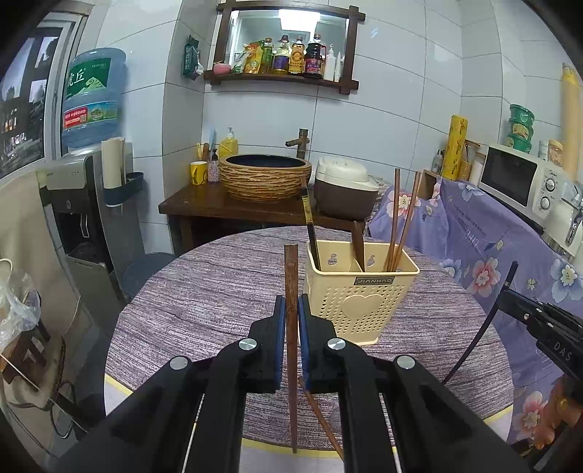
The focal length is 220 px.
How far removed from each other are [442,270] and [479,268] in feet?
1.037

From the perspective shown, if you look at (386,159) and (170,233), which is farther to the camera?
(386,159)

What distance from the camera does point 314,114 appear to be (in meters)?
1.002

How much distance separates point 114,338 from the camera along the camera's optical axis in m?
0.258

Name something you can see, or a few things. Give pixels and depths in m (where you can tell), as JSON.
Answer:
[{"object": "square wooden chopstick", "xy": [290, 277]}, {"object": "loose brown chopstick", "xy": [319, 413], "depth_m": 0.221}]

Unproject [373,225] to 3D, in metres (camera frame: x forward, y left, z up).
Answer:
(0.784, -0.299, 0.068)

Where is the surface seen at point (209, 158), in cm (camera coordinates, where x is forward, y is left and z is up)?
(103.3, 42.3, 44.1)

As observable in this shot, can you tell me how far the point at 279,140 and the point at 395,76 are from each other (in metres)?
0.760

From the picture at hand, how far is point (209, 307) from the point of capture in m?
0.360

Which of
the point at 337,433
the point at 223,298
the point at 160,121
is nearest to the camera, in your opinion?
the point at 337,433

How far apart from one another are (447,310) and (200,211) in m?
0.823

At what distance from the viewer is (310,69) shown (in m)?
0.784

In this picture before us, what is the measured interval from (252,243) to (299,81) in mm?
857

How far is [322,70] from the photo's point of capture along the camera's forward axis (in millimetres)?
798

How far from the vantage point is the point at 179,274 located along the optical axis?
0.422 m

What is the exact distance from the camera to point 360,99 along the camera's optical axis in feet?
3.109

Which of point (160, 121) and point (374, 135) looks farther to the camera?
point (374, 135)

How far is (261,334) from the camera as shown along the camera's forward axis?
3.26 inches
